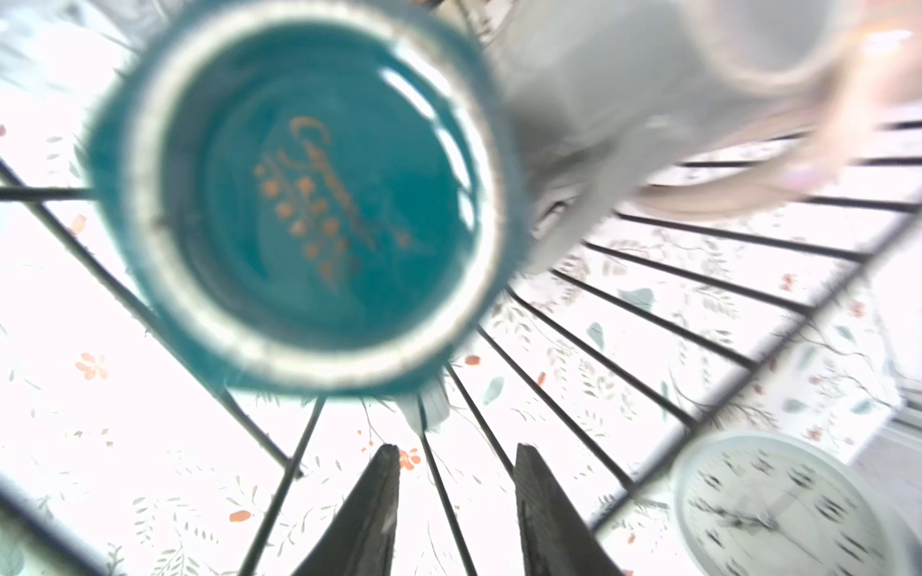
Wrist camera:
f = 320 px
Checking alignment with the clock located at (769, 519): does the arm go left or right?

right

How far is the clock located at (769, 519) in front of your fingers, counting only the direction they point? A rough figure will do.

2 inches

